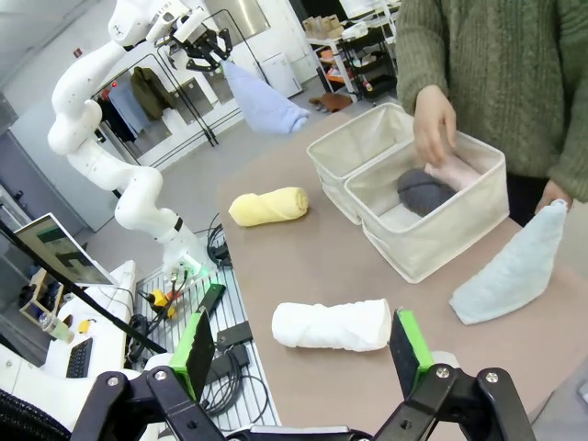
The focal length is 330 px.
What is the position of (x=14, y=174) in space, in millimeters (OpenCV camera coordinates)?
(-3499, -694, 3042)

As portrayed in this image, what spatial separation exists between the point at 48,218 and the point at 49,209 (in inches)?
143.08

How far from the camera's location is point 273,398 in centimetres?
57.2

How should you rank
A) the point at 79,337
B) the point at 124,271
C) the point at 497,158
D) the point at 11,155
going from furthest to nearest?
the point at 11,155 > the point at 124,271 > the point at 79,337 > the point at 497,158

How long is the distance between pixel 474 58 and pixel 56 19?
14.699 ft

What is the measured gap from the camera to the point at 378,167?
2.290 ft

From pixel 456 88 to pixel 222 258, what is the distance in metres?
0.91

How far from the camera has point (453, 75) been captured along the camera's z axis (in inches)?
23.71

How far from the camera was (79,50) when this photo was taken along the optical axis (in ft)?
9.96

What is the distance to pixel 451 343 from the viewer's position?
497 millimetres

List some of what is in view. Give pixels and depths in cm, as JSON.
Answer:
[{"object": "white roll", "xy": [333, 324], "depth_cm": 53.8}]

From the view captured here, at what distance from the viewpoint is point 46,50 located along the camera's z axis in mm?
2822

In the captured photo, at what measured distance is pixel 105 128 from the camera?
372.1 cm

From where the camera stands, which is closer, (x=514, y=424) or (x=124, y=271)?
(x=514, y=424)

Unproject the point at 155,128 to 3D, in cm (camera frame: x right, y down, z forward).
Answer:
(-183.6, -134.2, 400.4)

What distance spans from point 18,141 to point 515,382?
5.08 m

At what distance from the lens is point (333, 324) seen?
1.769 feet

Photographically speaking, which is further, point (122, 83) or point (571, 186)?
point (122, 83)
